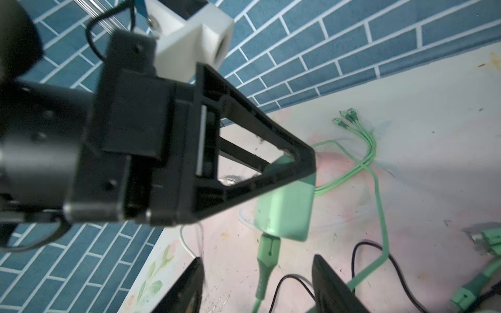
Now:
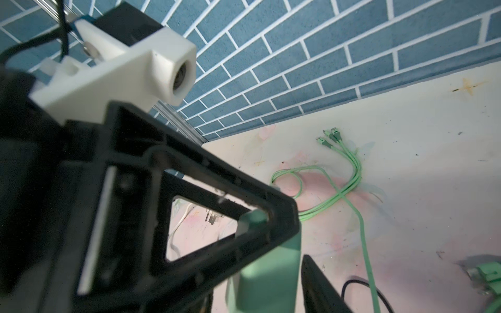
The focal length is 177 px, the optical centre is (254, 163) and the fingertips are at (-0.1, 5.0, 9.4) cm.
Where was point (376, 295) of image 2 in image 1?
[386, 257]
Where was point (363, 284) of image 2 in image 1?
[374, 246]
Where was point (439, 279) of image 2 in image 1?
[444, 243]
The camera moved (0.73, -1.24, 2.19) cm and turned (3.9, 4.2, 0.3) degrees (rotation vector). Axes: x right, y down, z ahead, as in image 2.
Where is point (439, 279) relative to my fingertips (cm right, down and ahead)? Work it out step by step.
In image 1: (444, 243)
Lens distortion: small
Without the rotation = (444, 243) rotated by (-3.9, -4.2, -0.3) degrees = (424, 251)
Parallax in y = 251 - 279 = -28 px
Pixels from centre = 251 - 163 = 88 px
Depth = (focal length × move down - pixels from centre × move ahead) / parallax = (177 × (-1.24) - 88 × 2.19) / (-28) = (-219.48 - 192.72) / (-28) = -412.2 / (-28) = 14.7 cm
Right of the camera ≈ 15.5 cm
Down from the camera ≈ 9.0 cm
Offset = (right, down, depth) - fingertips = (15.5, 9.0, 14.7) - (-0.1, 5.0, 9.4) = (15.6, 4.0, 5.3) cm
If I closed now, would that point be between the fingertips? no
